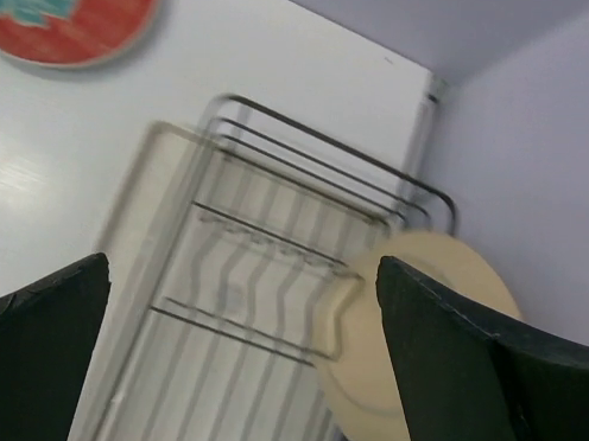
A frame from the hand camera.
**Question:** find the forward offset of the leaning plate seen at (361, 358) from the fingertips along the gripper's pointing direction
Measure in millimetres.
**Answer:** 78 millimetres

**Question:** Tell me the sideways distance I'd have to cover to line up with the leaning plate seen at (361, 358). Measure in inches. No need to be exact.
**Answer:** right by 4 inches

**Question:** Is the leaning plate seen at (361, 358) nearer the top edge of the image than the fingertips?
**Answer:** no

